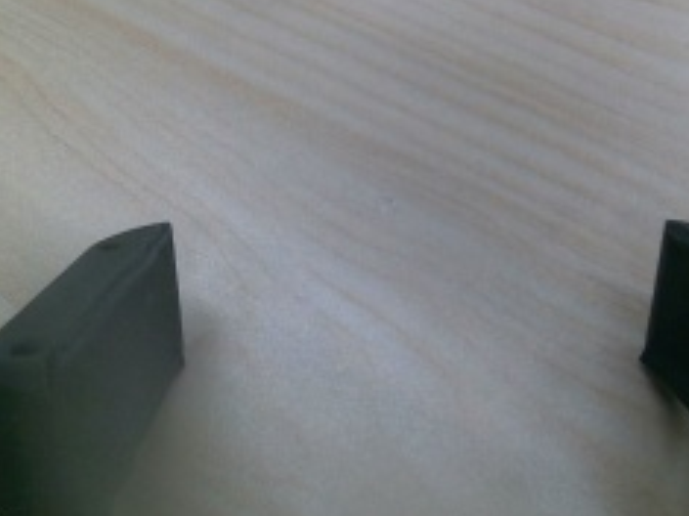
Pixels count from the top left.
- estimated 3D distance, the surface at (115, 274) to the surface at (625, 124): 99 millimeters
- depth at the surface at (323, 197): 117 millimeters
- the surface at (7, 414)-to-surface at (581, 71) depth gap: 68 millimeters
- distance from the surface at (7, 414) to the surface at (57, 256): 59 millimeters
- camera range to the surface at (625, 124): 123 millimeters
